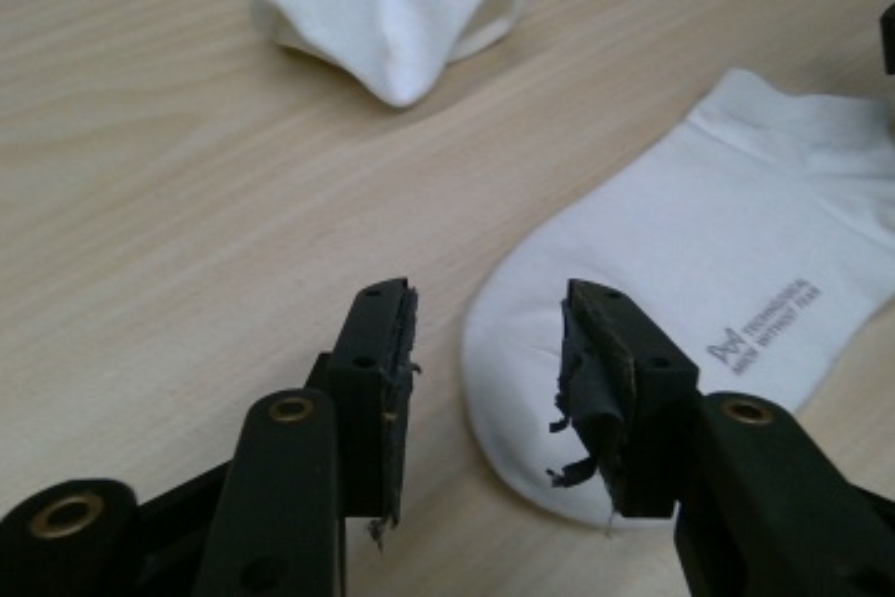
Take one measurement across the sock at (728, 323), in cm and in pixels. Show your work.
Actual span ≈ 8.3 cm
Edges: (612, 180), (796, 406)
Apparent span = sqrt((796 - 612)^2 + (406 - 180)^2) = 291 px
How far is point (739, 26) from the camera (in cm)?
22.2
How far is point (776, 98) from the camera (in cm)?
20.0
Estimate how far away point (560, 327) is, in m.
0.143
